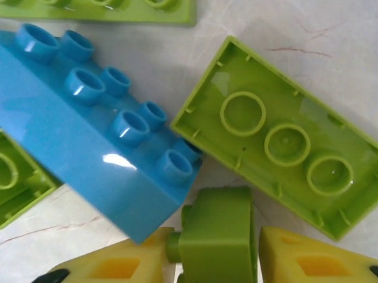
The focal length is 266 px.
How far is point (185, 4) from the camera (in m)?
0.07
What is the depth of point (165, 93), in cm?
9.1
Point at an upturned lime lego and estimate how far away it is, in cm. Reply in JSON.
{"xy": [290, 139], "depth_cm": 8.1}
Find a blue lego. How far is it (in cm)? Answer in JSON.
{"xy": [88, 146], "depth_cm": 6.6}
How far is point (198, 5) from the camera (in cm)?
8.1
